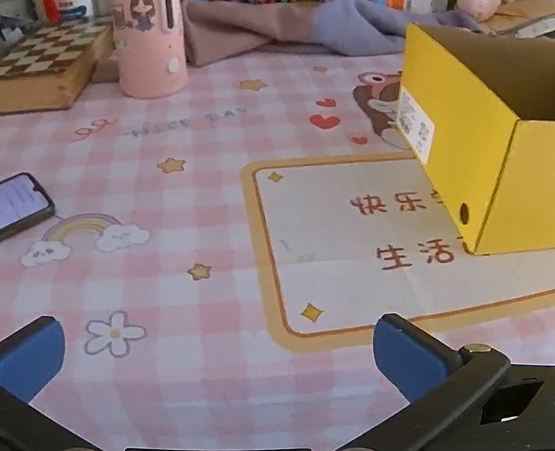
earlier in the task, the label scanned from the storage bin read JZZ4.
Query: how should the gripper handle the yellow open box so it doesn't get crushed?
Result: grip one wall gently
Query: So is the pink cylinder holder at (147, 26) further from the camera than 30 centimetres, would you say? Reply YES or NO.
Result: YES
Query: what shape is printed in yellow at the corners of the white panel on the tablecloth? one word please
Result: diamond
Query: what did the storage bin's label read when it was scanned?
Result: the storage bin's label read JZZ4.
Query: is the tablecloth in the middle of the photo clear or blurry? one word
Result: clear
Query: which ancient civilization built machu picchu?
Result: the inca
Query: Please determine how far apart the chessboard box at (40, 70) and the pink cylinder holder at (147, 26) are. No need to be exact. Answer in a sentence.
Result: A string stretched from the chessboard box at (40, 70) to the pink cylinder holder at (147, 26) would measure 15 centimetres.
